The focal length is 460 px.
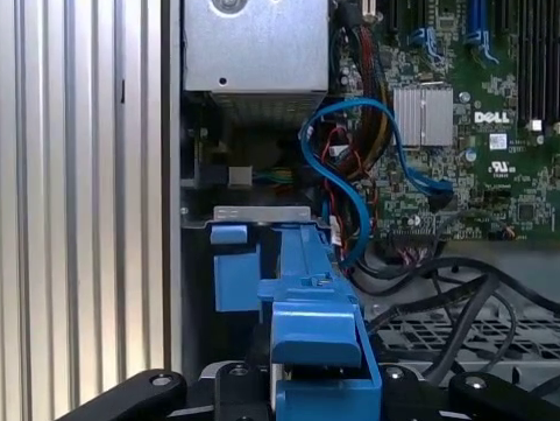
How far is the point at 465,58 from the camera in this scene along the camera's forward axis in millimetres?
344

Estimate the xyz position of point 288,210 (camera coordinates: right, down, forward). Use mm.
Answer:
(4, 0, 213)

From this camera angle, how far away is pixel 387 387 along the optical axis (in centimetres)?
10.7

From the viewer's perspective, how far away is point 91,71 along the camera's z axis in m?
0.344

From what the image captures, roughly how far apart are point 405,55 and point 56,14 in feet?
0.872

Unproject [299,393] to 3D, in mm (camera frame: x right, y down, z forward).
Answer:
(4, 40, 100)

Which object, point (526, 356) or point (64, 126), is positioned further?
point (64, 126)

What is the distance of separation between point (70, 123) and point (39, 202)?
0.065 m

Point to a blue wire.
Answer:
[363,103]

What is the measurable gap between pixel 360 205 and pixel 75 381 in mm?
259

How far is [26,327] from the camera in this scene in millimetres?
345

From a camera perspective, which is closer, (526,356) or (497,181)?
(526,356)

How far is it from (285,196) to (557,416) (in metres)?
0.212

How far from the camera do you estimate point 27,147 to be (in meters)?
0.340

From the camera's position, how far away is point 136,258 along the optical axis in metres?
0.349

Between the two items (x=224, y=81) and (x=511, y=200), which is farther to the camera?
(x=511, y=200)

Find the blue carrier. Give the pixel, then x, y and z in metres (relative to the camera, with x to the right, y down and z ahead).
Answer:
(319, 348), at (0.009, 0.030, 0.102)

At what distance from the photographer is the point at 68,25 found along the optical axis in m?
0.341

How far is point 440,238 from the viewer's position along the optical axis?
0.354m
